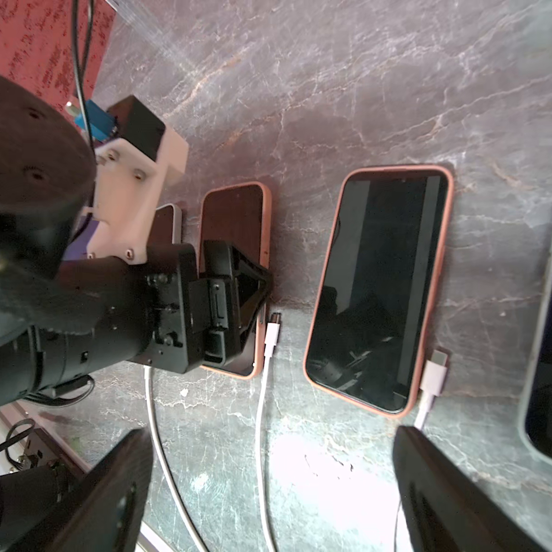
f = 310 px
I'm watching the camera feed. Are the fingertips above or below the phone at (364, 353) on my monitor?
Below.
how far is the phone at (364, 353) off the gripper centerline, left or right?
Right: 61 mm.
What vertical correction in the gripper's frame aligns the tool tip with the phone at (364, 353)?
Down: 46 mm.
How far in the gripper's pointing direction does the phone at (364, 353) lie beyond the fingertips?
About 96 mm.
